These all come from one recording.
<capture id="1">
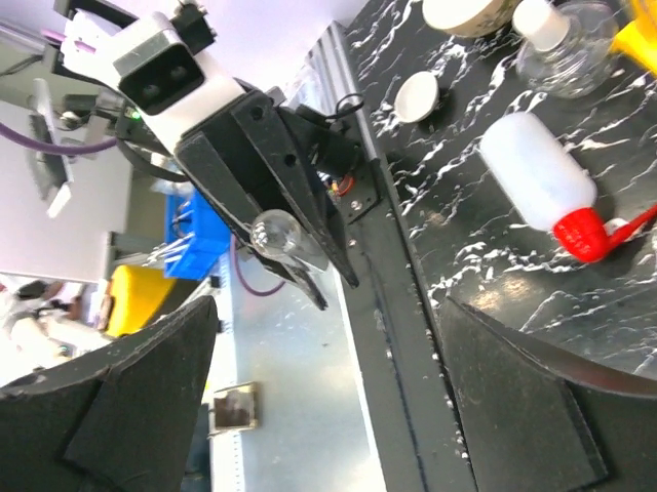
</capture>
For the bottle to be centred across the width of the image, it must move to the left.
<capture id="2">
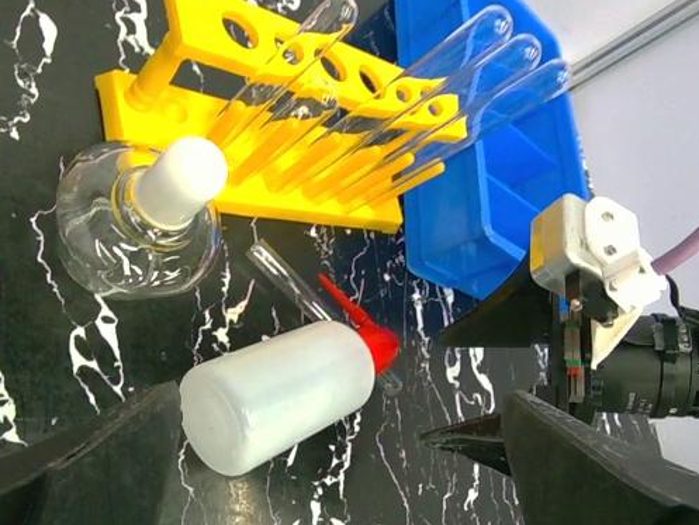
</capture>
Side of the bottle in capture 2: left.
